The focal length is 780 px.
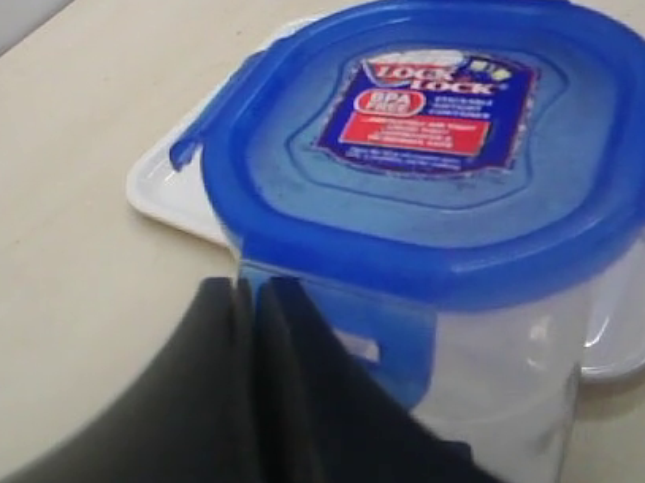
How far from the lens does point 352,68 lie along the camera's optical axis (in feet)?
0.53

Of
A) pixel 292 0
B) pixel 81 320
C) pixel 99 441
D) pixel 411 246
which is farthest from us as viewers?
pixel 292 0

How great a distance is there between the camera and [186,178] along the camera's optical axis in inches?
15.82

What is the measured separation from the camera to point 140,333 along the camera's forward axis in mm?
341

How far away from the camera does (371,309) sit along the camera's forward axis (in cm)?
12.7

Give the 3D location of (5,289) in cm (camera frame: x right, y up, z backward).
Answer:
(-15.3, -2.3, -37.1)

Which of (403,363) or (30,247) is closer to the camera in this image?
(403,363)

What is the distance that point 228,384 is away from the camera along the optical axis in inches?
3.36

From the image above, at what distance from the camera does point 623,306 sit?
0.31 metres

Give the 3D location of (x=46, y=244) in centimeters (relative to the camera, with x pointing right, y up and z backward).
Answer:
(-13.9, -0.2, -38.7)

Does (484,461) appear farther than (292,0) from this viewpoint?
No

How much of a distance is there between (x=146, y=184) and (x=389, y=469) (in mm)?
351

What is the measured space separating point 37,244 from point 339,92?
10.88 inches

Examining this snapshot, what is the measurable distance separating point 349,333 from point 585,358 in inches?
7.61

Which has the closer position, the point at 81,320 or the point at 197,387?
the point at 197,387

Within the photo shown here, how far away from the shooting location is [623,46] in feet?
0.49

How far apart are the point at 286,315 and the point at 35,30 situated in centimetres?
54.2

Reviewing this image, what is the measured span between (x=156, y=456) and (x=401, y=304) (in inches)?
2.49

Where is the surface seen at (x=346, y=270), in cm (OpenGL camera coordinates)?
(0.4, -0.5, -12.7)

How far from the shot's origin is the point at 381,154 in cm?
14.3

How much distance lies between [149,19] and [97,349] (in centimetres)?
27.6

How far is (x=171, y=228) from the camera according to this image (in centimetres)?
38.2

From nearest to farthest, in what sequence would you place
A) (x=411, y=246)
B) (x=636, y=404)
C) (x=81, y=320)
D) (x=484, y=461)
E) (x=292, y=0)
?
(x=411, y=246)
(x=484, y=461)
(x=636, y=404)
(x=81, y=320)
(x=292, y=0)
